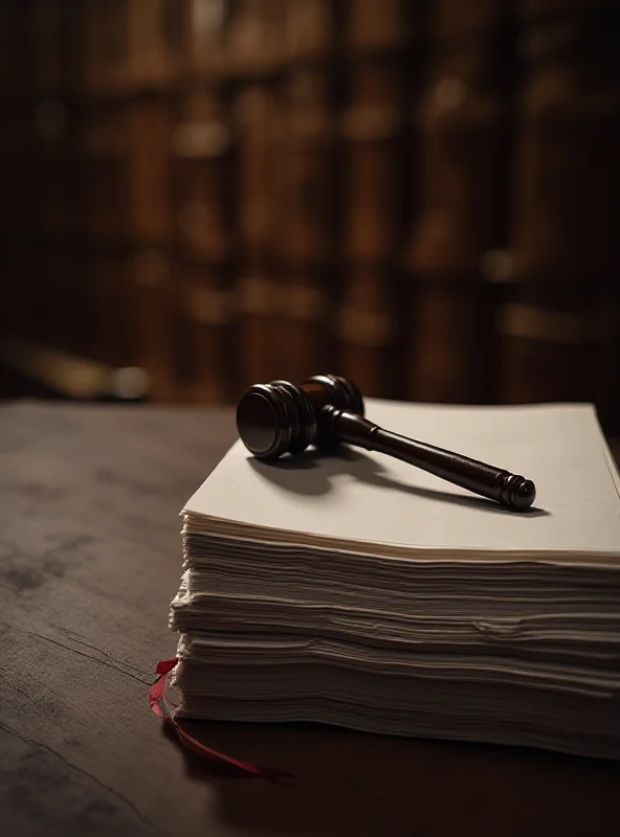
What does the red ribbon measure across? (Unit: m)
0.007
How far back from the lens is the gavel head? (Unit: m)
0.999
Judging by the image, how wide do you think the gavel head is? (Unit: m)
0.050
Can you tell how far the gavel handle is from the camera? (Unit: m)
0.955
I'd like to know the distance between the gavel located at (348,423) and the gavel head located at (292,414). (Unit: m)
0.049
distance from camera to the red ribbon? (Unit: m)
0.857
